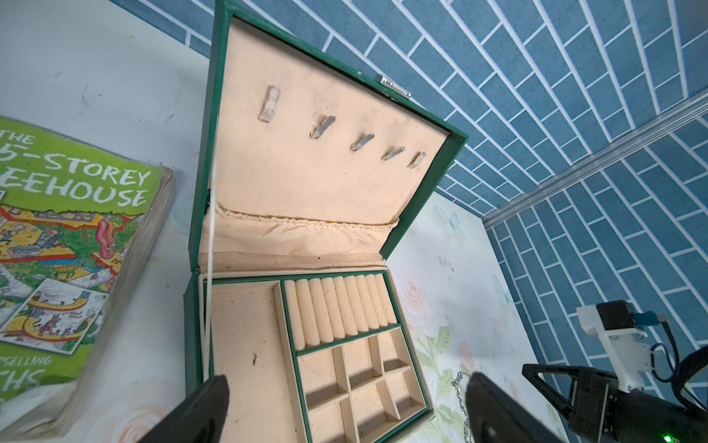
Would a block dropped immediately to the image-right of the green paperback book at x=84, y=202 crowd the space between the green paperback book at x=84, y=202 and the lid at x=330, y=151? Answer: yes
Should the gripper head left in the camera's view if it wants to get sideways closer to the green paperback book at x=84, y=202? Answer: yes
